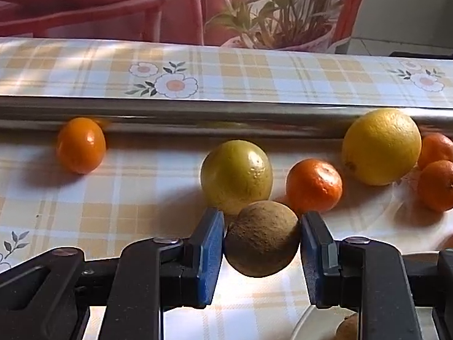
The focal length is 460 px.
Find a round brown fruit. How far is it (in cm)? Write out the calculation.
Pixel: (262, 240)
Edges: (260, 278), (263, 200)
Size in the image = sqrt((263 - 260)^2 + (278 - 200)^2) = 78 px
True size: about 2.6 cm
Depth = focal length * true size / size in the image = 460 * 2.6 / 78 = 15.3 cm
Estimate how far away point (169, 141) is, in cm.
34.7
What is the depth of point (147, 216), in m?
0.29
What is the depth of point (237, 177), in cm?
27.9
